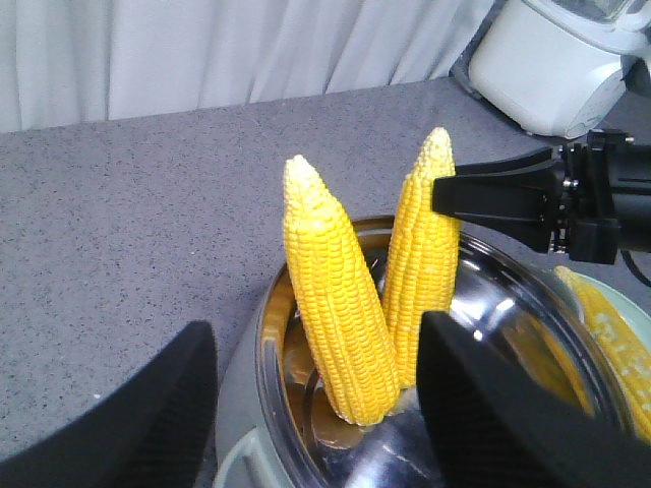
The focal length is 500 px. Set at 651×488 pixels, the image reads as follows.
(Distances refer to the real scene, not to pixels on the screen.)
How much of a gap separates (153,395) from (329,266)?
0.652 feet

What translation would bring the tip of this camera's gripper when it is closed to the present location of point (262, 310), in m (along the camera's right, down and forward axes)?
(-0.029, 0.020, 0.168)

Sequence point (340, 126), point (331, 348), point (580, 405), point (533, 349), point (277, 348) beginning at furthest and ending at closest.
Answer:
point (340, 126)
point (533, 349)
point (580, 405)
point (331, 348)
point (277, 348)

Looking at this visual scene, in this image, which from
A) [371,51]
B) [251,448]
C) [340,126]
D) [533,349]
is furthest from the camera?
[371,51]

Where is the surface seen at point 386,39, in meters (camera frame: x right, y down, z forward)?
(0.105, -0.267, 0.732)

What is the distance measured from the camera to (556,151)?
31.3cm

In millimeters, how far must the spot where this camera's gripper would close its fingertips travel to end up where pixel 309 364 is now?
221

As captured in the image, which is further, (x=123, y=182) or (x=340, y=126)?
(x=340, y=126)

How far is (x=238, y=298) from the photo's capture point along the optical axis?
0.452m

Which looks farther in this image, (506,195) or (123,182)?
(123,182)

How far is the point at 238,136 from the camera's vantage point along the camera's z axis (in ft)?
1.994

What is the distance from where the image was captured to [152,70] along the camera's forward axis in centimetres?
54.2

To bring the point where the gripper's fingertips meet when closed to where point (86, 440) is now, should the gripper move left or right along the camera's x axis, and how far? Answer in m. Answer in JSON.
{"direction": "left", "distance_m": 0.031}

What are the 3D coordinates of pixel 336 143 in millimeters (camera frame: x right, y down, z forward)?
(30, -104, 656)

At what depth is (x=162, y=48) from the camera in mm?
526

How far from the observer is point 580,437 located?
0.069 metres

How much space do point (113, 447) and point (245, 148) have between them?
0.544 metres

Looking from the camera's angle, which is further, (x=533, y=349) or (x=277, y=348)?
(x=533, y=349)

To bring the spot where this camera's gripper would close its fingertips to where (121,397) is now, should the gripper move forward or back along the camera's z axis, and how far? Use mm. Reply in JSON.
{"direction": "back", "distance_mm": 38}

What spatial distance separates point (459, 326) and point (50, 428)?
0.333 meters

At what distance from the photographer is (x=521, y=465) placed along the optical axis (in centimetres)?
6.8

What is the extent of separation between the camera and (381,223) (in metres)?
0.364

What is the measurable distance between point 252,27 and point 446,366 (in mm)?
556

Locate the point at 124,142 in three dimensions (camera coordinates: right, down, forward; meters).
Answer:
(-0.202, -0.086, 0.543)

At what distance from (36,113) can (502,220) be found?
17.79 inches

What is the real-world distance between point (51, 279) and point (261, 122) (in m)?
0.322

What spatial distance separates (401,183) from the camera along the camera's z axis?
63.9 cm
